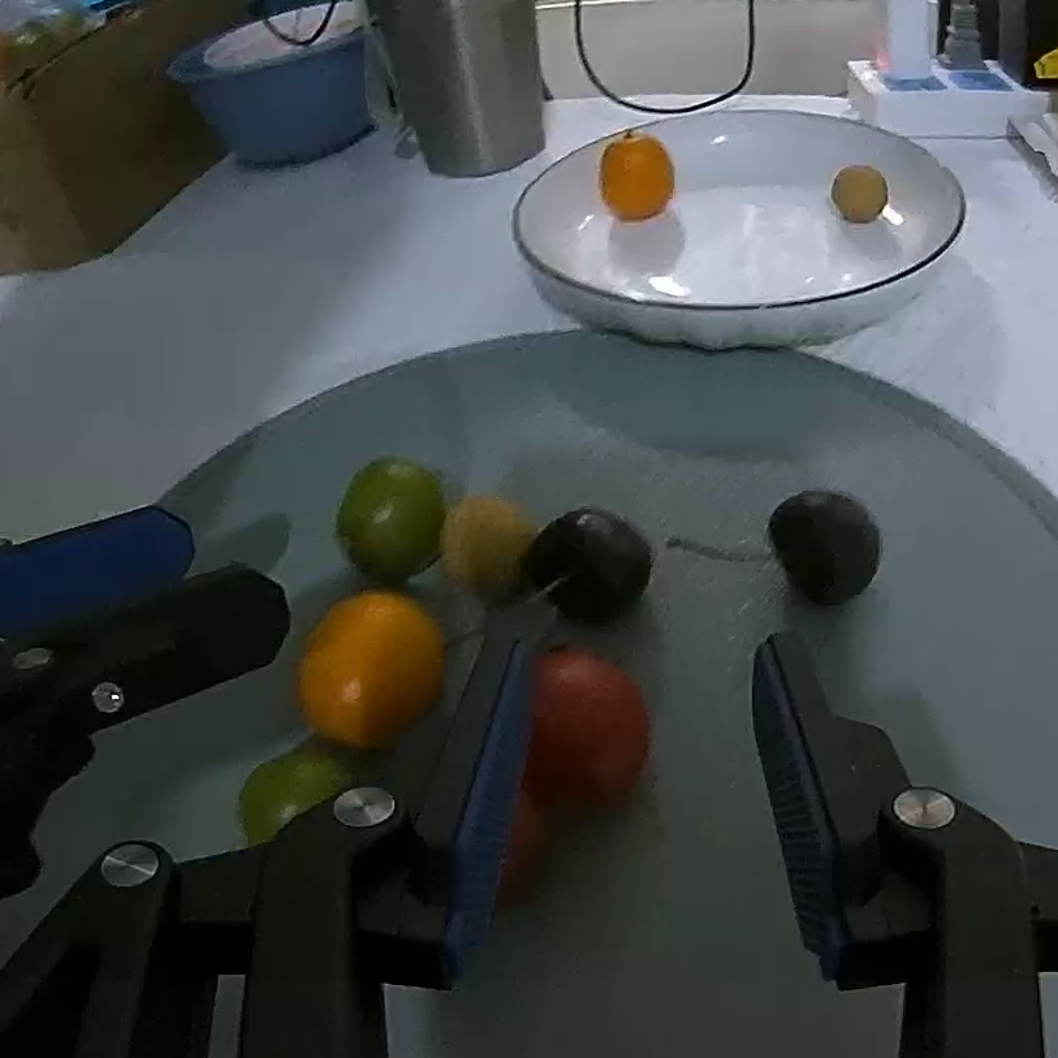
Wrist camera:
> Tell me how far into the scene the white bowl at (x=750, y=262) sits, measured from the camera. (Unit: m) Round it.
About 0.31 metres.
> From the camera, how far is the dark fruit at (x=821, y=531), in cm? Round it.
About 18 centimetres.
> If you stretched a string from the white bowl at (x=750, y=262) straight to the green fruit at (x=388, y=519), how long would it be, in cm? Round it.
About 18 centimetres.
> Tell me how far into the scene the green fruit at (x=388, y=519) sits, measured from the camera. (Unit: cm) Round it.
About 20 centimetres.
